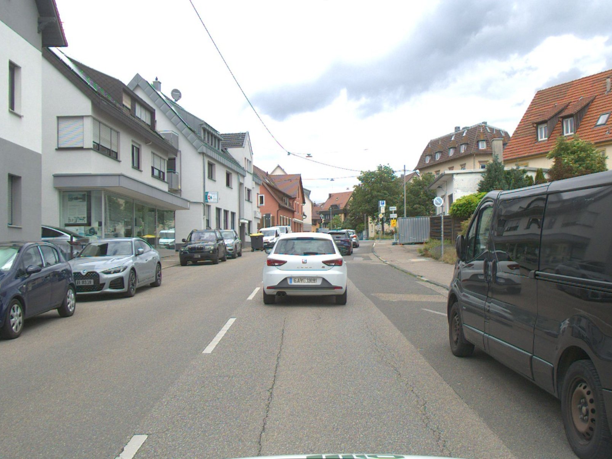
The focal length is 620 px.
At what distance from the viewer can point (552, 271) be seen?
4837 millimetres

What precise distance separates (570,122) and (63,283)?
142ft

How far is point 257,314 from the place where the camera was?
11.2 m

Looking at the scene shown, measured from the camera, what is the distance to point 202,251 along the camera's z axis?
29.2 m

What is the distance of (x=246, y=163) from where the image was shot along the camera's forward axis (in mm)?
61004

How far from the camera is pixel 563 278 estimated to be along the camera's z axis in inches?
183

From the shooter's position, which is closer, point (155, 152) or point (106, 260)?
point (106, 260)

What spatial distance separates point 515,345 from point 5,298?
291 inches

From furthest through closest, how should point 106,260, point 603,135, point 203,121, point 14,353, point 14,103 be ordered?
point 203,121 > point 603,135 > point 14,103 > point 106,260 > point 14,353

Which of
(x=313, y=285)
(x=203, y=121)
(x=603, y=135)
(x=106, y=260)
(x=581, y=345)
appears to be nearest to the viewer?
(x=581, y=345)

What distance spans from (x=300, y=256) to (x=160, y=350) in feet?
14.4

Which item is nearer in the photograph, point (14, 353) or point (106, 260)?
point (14, 353)

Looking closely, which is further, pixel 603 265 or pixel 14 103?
pixel 14 103

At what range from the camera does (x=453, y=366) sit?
279 inches

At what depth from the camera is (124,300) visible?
1493cm

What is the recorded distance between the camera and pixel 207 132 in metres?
50.5

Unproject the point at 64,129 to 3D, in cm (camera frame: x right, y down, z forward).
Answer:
(-1073, -423, 2776)

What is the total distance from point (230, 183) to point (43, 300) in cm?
4481

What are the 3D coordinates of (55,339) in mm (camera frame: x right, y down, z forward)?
(-3843, 1602, 9602)

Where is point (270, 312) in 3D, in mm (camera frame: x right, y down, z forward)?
(-668, 1485, 11658)

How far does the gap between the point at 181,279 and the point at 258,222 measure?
146 feet

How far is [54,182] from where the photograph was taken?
27.6 m

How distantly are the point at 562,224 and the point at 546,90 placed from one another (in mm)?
53299
